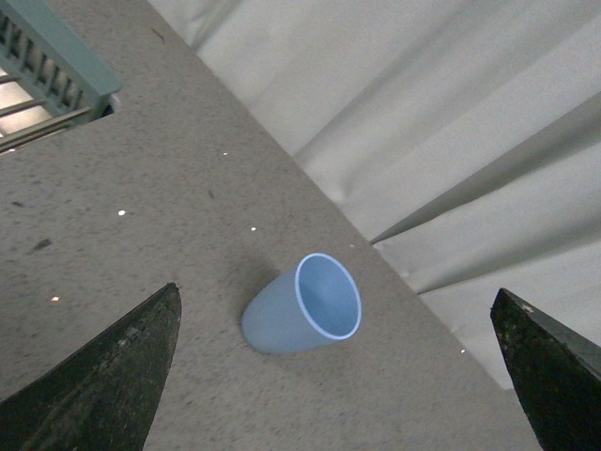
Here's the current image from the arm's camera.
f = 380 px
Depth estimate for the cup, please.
Approximately 38.1 centimeters.

